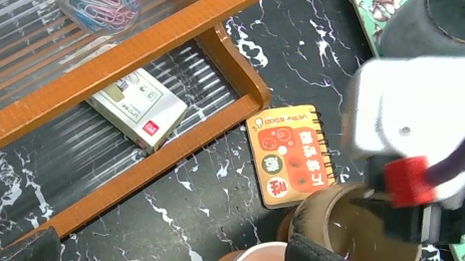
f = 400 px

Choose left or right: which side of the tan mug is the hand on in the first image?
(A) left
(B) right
A
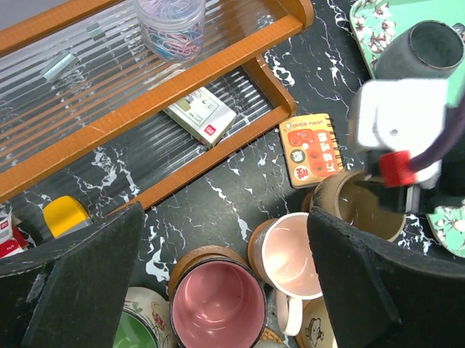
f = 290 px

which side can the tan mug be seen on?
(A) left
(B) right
B
